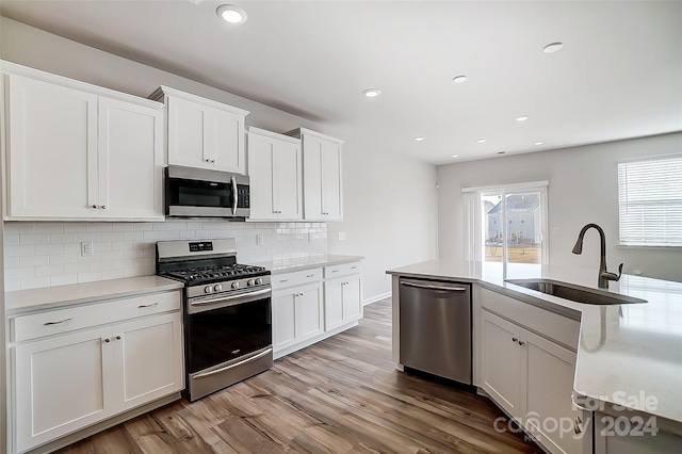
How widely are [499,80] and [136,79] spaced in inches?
128

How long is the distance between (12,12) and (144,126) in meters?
0.96

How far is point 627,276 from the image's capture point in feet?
7.50

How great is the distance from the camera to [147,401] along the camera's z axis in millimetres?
2164

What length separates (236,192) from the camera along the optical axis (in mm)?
2887

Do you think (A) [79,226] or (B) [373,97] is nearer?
(A) [79,226]

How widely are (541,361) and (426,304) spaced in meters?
0.96

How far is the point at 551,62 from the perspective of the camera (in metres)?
2.61

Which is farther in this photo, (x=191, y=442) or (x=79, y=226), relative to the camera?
(x=79, y=226)

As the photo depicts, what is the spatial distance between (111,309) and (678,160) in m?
7.44

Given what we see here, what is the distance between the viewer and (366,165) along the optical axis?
526 centimetres

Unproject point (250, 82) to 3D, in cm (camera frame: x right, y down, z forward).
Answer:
(-88, -141, 302)

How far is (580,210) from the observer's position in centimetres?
555

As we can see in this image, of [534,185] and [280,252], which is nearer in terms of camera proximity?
[280,252]

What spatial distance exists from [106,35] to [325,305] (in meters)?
3.05

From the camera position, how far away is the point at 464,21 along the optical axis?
2080 millimetres

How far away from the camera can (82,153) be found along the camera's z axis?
2.11 m

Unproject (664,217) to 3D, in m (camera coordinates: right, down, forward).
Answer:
(5.08, -0.14, 4.86)

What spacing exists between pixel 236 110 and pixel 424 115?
230 cm

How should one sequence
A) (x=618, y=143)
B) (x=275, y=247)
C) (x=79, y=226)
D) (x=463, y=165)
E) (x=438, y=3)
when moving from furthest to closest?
(x=463, y=165) > (x=618, y=143) > (x=275, y=247) > (x=79, y=226) > (x=438, y=3)

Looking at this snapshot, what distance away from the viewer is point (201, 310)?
2.38 m

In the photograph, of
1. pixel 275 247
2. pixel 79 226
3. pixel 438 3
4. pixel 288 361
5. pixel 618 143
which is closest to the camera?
pixel 438 3

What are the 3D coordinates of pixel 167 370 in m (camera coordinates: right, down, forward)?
(-1.27, 1.05, 2.27)
